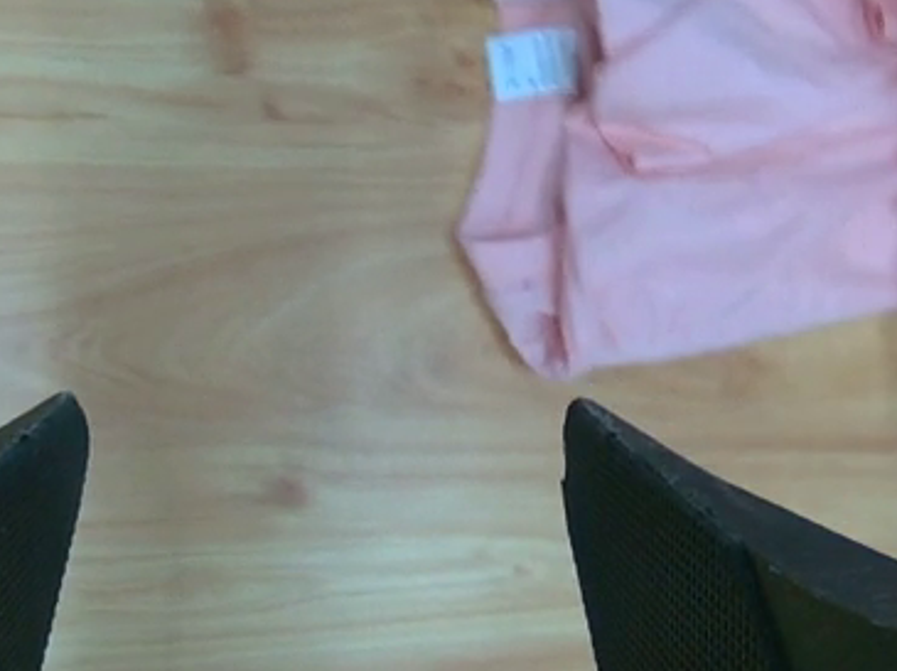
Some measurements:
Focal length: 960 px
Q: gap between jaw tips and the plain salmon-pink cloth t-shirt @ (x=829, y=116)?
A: 0.344 m
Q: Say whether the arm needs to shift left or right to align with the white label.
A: Right
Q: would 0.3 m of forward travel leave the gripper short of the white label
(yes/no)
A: No
